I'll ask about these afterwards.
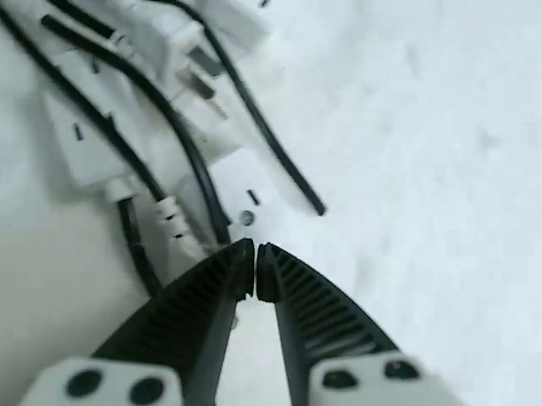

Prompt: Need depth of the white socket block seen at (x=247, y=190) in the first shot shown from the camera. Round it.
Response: approx. 14 centimetres

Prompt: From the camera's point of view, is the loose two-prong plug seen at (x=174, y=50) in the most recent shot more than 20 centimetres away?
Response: no

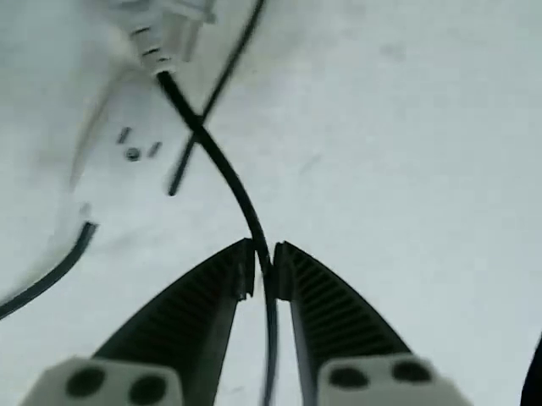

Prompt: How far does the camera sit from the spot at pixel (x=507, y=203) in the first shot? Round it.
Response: approx. 17 centimetres

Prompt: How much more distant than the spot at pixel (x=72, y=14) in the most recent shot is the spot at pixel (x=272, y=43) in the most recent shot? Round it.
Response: approx. 3 centimetres

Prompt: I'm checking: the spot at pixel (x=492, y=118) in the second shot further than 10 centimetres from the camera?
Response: yes

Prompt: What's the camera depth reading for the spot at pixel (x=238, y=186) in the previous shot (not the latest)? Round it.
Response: approx. 14 centimetres

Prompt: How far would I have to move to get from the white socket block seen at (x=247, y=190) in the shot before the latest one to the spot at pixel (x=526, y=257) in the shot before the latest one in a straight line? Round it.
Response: approx. 13 centimetres

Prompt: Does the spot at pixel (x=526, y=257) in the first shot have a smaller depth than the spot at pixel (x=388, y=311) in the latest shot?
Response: yes

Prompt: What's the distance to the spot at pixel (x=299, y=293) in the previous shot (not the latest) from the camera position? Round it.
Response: approx. 10 centimetres

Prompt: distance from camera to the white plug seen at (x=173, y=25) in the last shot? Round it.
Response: approx. 15 centimetres

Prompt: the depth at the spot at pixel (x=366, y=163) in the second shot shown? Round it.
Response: approx. 22 centimetres

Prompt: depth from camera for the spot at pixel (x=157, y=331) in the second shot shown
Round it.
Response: approx. 9 centimetres

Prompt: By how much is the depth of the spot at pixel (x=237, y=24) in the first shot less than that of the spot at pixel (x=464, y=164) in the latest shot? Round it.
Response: 11 centimetres

